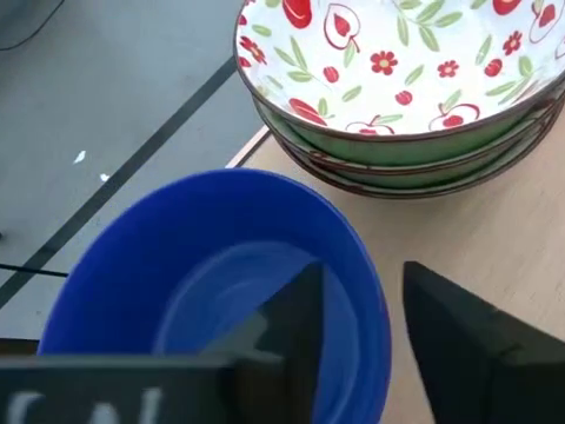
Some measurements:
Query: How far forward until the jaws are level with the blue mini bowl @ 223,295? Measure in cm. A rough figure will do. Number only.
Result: 6
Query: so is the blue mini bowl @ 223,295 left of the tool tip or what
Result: yes
